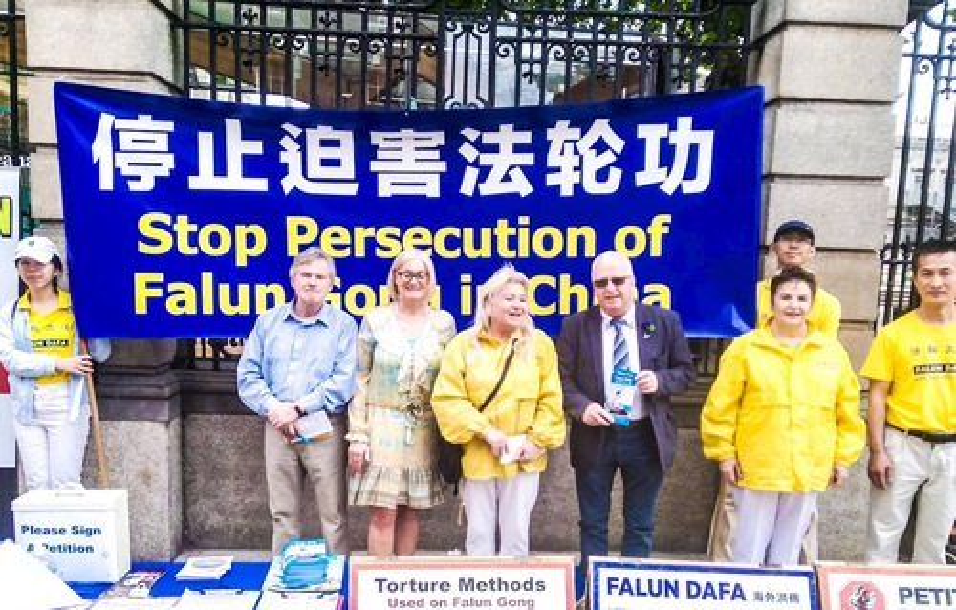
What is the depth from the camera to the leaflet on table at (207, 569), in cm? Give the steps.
Opposite edges: (181, 568), (231, 568)
Physical size across the line of sight ≈ 20.7 cm
Size in the image = 231 − 181 = 50 px
Focal length ≈ 680 px
Distance from the camera = focal length × physical size ÷ size in the image = 680 × 20.7 ÷ 50 = 281.5 cm
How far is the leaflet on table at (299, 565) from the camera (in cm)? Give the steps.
Opposite edges: (270, 565), (345, 564)
Physical size across the line of sight ≈ 29.9 cm
Size in the image = √((345 − 270)² + (565 − 564)²) = 75 px
Distance from the camera = focal length × physical size ÷ size in the image = 680 × 29.9 ÷ 75 = 271.1 cm
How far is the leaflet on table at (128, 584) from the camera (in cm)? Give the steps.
Opposite edges: (100, 599), (163, 571)
Physical size across the line of sight ≈ 27.5 cm
Size in the image = √((163 − 100)² + (599 − 571)²) = 69 px
Distance from the camera = focal length × physical size ÷ size in the image = 680 × 27.5 ÷ 69 = 271.0 cm
